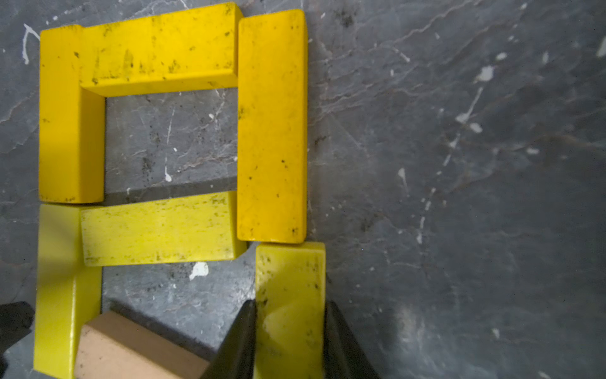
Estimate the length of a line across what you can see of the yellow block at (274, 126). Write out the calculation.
True span ≈ 2.9 cm
Endpoints: (238, 126), (306, 126)
Span in the image = 306 - 238 = 68 px
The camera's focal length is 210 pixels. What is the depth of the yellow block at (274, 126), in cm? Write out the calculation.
Distance = focal length * true span / span in the image = 210 * 2.9 / 68 = 9.0 cm
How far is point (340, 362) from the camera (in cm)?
6.4
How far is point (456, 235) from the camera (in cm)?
8.6
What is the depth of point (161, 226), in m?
0.102
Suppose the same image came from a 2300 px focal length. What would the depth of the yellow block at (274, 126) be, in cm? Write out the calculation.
Distance = focal length * true span / span in the image = 2300 * 2.9 / 68 = 98.1 cm
